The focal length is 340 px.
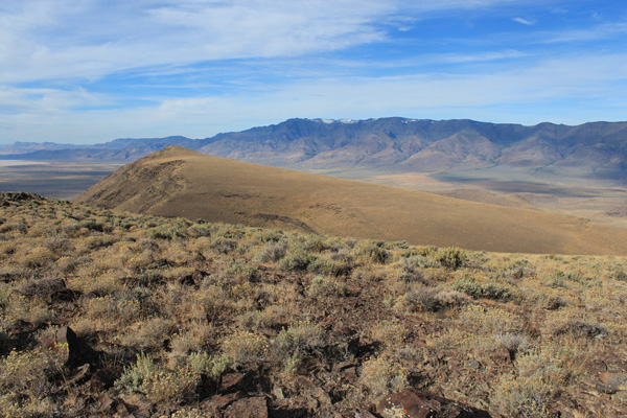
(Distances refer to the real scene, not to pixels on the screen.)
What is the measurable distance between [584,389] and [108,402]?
5.14 metres

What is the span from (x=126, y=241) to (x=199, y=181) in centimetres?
4265

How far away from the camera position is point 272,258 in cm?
905

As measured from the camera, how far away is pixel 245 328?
4980 millimetres

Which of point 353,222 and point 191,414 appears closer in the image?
point 191,414

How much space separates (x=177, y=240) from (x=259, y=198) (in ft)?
115

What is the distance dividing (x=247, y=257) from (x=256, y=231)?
6.24 meters

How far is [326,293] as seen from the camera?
21.6 feet

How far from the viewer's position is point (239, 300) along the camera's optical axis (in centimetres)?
589

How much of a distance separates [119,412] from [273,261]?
19.0 ft

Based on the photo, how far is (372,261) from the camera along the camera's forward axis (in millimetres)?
9727

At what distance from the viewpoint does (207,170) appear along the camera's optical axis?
5653cm

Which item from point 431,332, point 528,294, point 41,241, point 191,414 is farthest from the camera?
point 41,241

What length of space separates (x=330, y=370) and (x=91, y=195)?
69455mm

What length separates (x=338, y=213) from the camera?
41938 millimetres

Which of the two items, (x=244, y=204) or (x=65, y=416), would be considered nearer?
(x=65, y=416)

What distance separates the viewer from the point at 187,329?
4.89 meters

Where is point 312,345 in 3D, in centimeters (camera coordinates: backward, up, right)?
(-437, -175, -1)

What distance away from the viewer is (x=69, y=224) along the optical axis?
11.8 meters

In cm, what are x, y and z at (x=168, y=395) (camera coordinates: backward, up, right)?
(-336, -184, -142)

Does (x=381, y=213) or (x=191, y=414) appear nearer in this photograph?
(x=191, y=414)

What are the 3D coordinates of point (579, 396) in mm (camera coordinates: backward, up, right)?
(-3775, -2077, 2945)

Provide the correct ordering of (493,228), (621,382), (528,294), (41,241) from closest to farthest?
(621,382) < (528,294) < (41,241) < (493,228)
